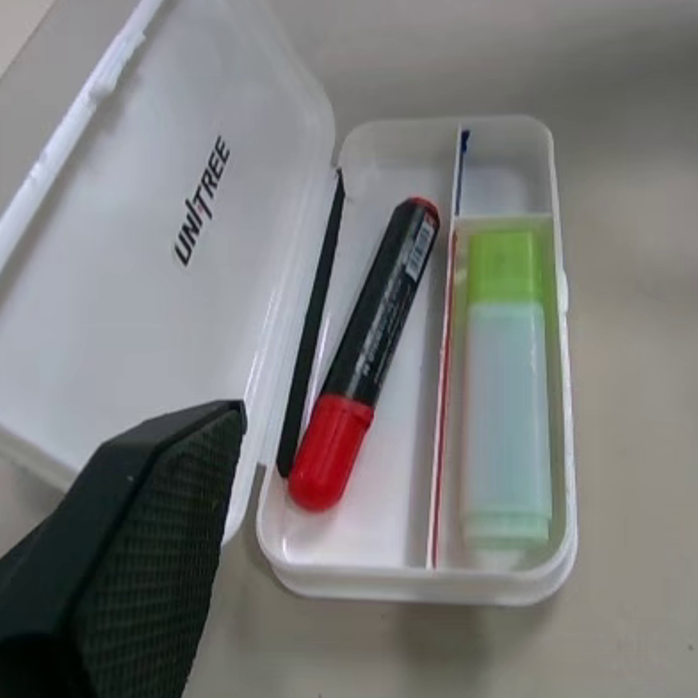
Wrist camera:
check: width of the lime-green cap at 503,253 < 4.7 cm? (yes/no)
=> yes
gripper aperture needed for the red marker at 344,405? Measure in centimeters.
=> 1.6 cm
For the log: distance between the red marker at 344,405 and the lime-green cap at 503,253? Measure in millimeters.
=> 77 mm
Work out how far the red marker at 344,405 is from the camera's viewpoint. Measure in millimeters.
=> 209 mm
